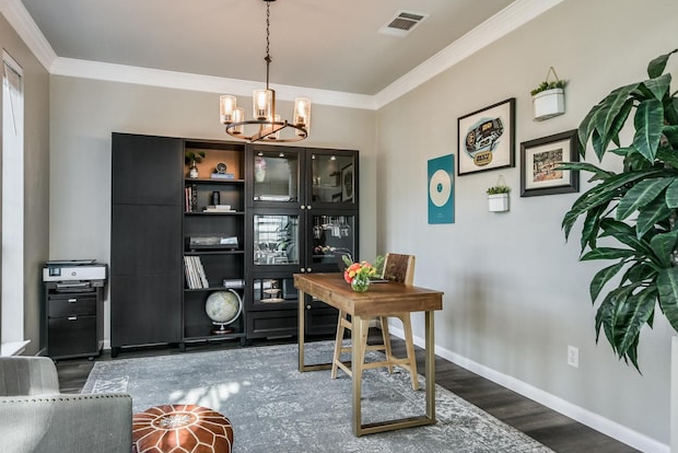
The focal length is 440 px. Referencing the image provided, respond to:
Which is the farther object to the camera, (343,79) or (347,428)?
(343,79)

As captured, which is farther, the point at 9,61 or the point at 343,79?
the point at 343,79

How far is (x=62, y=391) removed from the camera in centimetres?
315

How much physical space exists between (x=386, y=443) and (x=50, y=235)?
364cm

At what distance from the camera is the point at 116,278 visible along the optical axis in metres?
4.10

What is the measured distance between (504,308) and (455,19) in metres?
2.20

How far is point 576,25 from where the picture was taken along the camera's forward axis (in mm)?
2727

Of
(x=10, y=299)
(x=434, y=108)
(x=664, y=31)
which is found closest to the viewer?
(x=664, y=31)

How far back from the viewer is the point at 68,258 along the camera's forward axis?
423 centimetres

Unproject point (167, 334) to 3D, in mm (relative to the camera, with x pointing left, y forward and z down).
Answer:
(1629, 4212, 1025)

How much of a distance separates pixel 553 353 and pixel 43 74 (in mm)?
4761

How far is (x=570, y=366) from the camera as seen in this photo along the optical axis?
2.74 meters

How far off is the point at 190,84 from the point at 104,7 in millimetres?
1449

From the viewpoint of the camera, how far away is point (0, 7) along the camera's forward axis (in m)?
3.01

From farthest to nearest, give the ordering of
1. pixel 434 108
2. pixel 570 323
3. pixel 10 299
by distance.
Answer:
pixel 434 108 → pixel 10 299 → pixel 570 323

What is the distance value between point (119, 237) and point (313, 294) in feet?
6.89

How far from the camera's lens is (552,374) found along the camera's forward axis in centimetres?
287

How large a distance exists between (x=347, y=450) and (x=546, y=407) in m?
1.44

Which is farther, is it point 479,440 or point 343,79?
point 343,79

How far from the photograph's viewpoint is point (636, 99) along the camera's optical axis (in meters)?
1.75

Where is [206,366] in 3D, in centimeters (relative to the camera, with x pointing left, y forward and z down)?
(112, 371, 117)

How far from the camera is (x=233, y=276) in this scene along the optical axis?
15.8 ft

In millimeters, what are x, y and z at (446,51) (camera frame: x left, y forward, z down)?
(-954, 3933, -1545)
